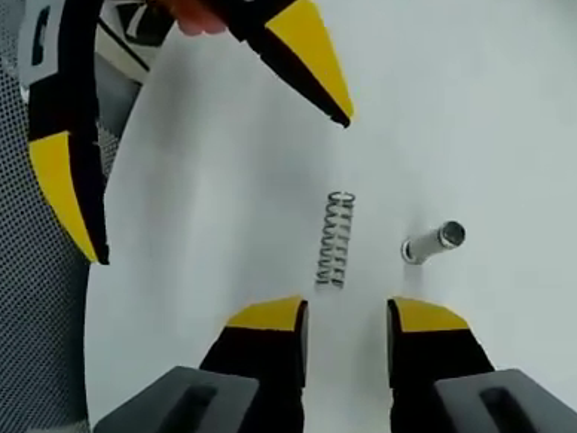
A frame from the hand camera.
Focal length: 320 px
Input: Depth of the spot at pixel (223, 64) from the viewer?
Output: 21.5 centimetres
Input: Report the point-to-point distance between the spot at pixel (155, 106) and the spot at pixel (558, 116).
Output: 32.2 centimetres
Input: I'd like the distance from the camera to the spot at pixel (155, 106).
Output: 21.3 centimetres
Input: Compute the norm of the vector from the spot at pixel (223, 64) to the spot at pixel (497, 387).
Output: 24.3 centimetres
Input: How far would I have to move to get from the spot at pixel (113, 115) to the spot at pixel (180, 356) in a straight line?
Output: 18.3 centimetres
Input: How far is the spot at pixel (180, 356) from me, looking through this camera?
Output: 17.0 centimetres
